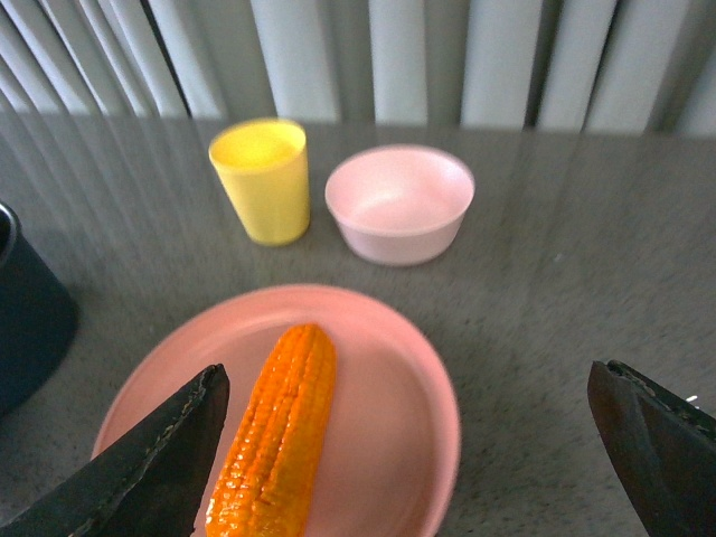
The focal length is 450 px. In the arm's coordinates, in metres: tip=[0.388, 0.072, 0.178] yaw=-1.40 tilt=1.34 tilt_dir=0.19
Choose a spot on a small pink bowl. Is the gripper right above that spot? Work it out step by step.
Small pink bowl: pixel (398, 200)
Spot straight below the gripper: below the picture
Offset right in the picture ≈ 0.015 m
Offset up in the picture ≈ 0.306 m
Picture right, in the arm's axes = (cos(yaw), sin(yaw)) = (cos(-1.40), sin(-1.40)) = (0.170, -0.985)
Picture up, in the arm's axes = (-sin(yaw), cos(yaw)) = (0.985, 0.170)
Move = offset right * picture right + offset up * picture up = 0.015 * (0.170, -0.985) + 0.306 * (0.985, 0.170) = (0.304, 0.037) m
Target = tip + move = (0.388, 0.072) + (0.304, 0.037) = (0.692, 0.109) m
Length of the move = sqrt(0.304^2 + 0.037^2) = 0.306 m
Lined up (within 0.02 m)? 0.306 >= 0.02, so no
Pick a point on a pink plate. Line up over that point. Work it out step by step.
Pink plate: pixel (392, 450)
Spot straight below the gripper: below the picture
Offset right in the picture ≈ -0.003 m
Offset up in the picture ≈ 0.058 m
Picture right, in the arm's axes = (cos(yaw), sin(yaw)) = (cos(-1.40), sin(-1.40)) = (0.170, -0.985)
Picture up, in the arm's axes = (-sin(yaw), cos(yaw)) = (0.985, 0.170)
Move = offset right * picture right + offset up * picture up = -0.003 * (0.170, -0.985) + 0.058 * (0.985, 0.170) = (0.057, 0.013) m
Target = tip + move = (0.388, 0.072) + (0.057, 0.013) = (0.445, 0.085) m
Length of the move = sqrt(0.057^2 + 0.013^2) = 0.058 m
Lined up to begin with (within 0.02 m)? 0.058 >= 0.02, so no
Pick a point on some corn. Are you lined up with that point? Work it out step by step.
Corn: pixel (264, 486)
Spot straight below the gripper: below the picture
Offset right in the picture ≈ -0.062 m
Offset up in the picture ≈ 0.023 m
Picture right, in the arm's axes = (cos(yaw), sin(yaw)) = (cos(-1.40), sin(-1.40)) = (0.170, -0.985)
Picture up, in the arm's axes = (-sin(yaw), cos(yaw)) = (0.985, 0.170)
Move = offset right * picture right + offset up * picture up = -0.062 * (0.170, -0.985) + 0.023 * (0.985, 0.170) = (0.012, 0.065) m
Target = tip + move = (0.388, 0.072) + (0.012, 0.065) = (0.400, 0.137) m
Length of the move = sqrt(0.012^2 + 0.065^2) = 0.066 m
Lined up (within 0.02 m)? 0.066 >= 0.02, so no
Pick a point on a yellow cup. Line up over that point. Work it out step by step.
Yellow cup: pixel (264, 204)
Spot straight below the gripper: below the picture
Offset right in the picture ≈ -0.095 m
Offset up in the picture ≈ 0.240 m
Picture right, in the arm's axes = (cos(yaw), sin(yaw)) = (cos(-1.40), sin(-1.40)) = (0.170, -0.985)
Picture up, in the arm's axes = (-sin(yaw), cos(yaw)) = (0.985, 0.170)
Move = offset right * picture right + offset up * picture up = -0.095 * (0.170, -0.985) + 0.240 * (0.985, 0.170) = (0.220, 0.134) m
Target = tip + move = (0.388, 0.072) + (0.220, 0.134) = (0.608, 0.206) m
Length of the move = sqrt(0.220^2 + 0.134^2) = 0.258 m
Lined up to begin with (within 0.02 m)? 0.258 >= 0.02, so no
